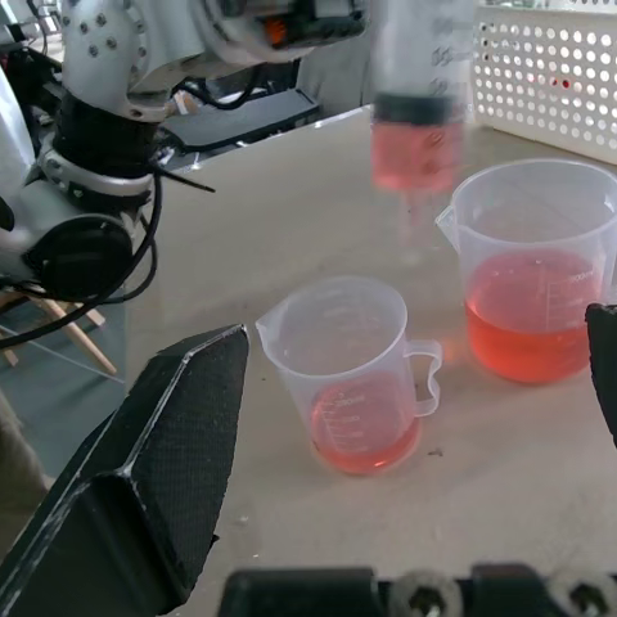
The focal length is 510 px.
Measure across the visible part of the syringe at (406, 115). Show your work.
Real span ≈ 3.7 cm
Endpoints: (374, 113), (462, 121)
Apparent span = √((462 − 374)² + (121 − 113)²) = 88 px
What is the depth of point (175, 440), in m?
0.068
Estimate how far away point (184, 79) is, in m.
0.285
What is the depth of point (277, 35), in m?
0.227
